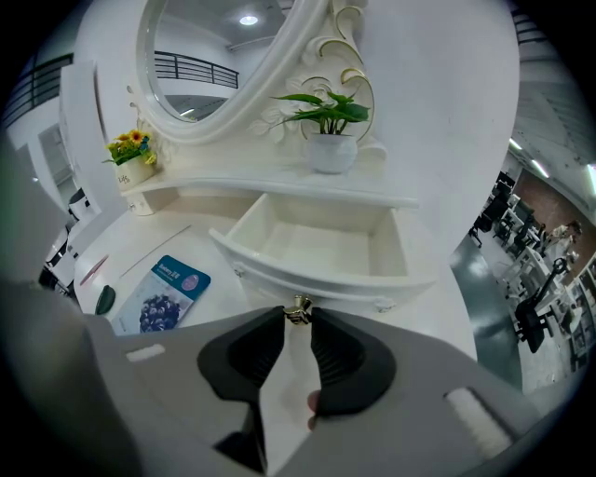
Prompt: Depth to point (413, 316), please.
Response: It's roughly 11.7 centimeters from the lens.

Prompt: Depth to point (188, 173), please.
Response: It's roughly 21.8 centimeters from the lens.

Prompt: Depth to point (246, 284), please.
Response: It's roughly 15.5 centimeters from the lens.

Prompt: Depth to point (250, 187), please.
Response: It's roughly 15.3 centimeters from the lens.

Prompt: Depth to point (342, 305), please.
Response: It's roughly 10.5 centimeters from the lens.

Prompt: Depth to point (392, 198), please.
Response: It's roughly 12.0 centimeters from the lens.

